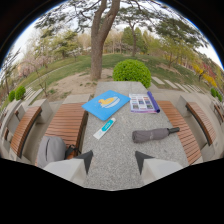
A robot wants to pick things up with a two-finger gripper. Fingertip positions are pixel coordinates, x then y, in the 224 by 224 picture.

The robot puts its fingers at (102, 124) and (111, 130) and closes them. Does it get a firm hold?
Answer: Yes

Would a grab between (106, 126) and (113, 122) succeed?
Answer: No

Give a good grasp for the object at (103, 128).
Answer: [[107, 121], [115, 126]]

